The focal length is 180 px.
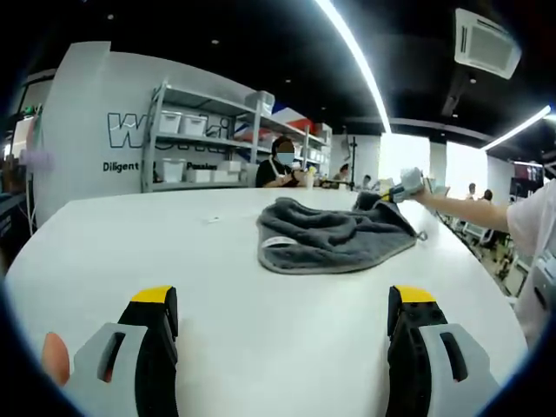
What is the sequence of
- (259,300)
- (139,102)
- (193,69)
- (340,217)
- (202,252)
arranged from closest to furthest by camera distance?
(259,300) < (202,252) < (340,217) < (139,102) < (193,69)

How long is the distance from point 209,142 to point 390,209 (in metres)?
2.164

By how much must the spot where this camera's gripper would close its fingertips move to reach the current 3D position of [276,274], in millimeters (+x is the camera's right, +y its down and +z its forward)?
(-3, 26, 80)

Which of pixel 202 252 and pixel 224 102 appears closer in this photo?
pixel 202 252

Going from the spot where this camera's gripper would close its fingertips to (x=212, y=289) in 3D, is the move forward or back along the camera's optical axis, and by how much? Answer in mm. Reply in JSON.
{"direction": "forward", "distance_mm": 35}

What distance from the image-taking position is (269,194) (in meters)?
1.020

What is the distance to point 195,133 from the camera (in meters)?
1.872

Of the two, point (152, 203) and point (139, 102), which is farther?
point (139, 102)

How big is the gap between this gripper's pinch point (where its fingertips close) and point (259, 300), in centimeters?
4.9

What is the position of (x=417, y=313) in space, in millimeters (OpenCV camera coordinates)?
(73, 56, 66)

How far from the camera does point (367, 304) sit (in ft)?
0.490

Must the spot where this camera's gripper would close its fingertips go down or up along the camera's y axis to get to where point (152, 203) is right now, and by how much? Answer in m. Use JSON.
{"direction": "up", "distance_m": 0.067}

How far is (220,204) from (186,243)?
13.96 inches

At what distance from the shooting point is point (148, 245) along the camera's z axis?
0.742 ft

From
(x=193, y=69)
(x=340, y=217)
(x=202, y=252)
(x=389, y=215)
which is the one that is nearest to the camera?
(x=202, y=252)

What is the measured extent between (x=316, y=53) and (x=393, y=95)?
223.3 centimetres

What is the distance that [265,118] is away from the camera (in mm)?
2806

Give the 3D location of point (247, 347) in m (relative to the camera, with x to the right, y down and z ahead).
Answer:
(-0.023, 0.094, 0.097)

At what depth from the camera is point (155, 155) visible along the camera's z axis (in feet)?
6.536

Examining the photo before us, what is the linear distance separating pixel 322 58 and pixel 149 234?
3.324m

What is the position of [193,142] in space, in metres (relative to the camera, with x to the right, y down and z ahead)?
(-1.261, -0.951, 2.297)

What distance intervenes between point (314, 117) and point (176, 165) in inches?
174.07

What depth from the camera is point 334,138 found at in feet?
19.450

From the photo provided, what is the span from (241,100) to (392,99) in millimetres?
3478

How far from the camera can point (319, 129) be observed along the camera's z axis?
16.756 feet

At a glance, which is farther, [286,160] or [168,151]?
[168,151]

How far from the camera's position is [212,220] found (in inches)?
16.01
